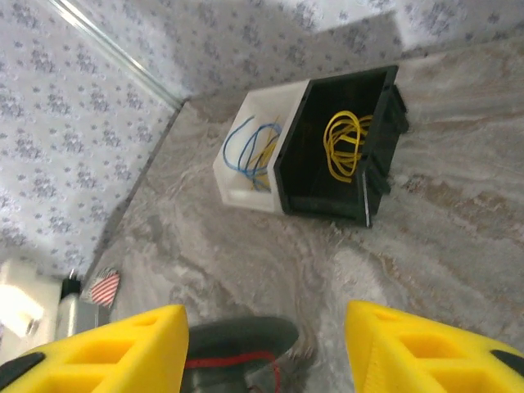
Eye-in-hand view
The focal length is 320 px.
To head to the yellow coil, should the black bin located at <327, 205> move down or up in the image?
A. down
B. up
B
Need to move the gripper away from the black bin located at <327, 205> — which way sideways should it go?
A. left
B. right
A
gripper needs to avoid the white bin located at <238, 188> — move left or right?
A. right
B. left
A
